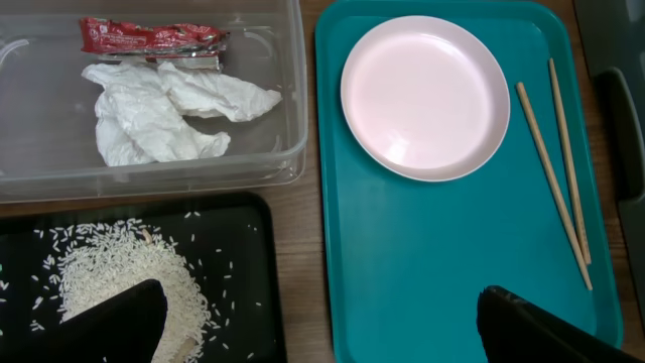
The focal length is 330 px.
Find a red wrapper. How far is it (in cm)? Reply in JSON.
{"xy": [179, 40], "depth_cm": 30.5}
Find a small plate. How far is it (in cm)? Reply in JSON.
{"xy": [426, 100], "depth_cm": 36.8}
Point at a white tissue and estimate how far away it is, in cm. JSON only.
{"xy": [209, 95], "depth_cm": 29.8}
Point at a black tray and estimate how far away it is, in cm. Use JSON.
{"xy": [232, 228], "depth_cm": 32.3}
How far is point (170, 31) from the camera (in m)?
0.306
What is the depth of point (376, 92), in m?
0.362
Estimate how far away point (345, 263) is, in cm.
33.0
